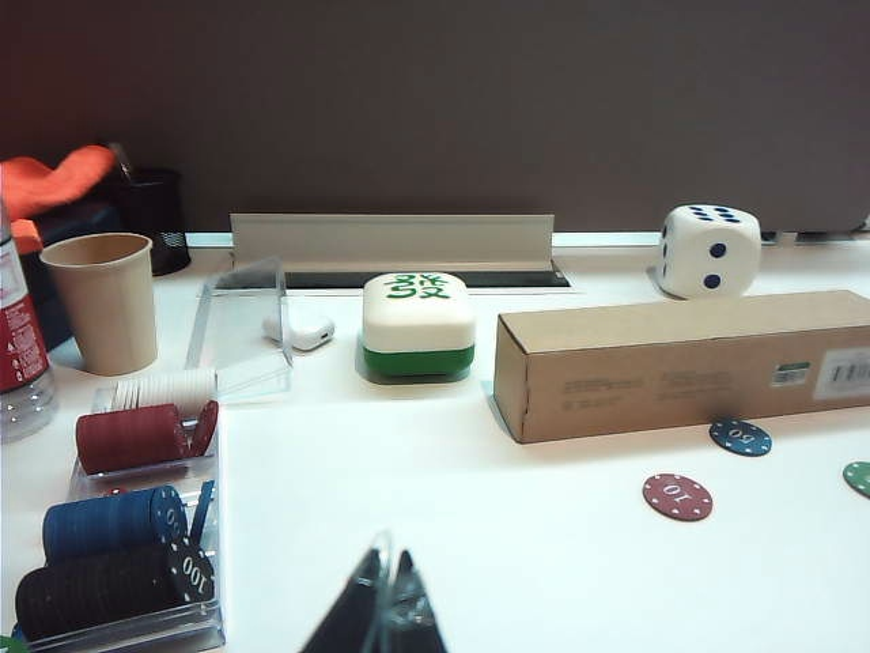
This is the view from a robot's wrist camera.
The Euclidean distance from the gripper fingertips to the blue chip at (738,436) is 15.0 inches.
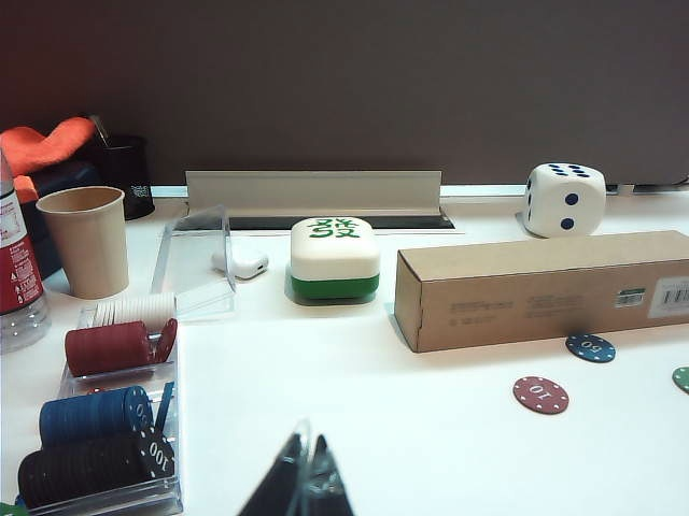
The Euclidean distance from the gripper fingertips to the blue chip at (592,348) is 15.0 inches.
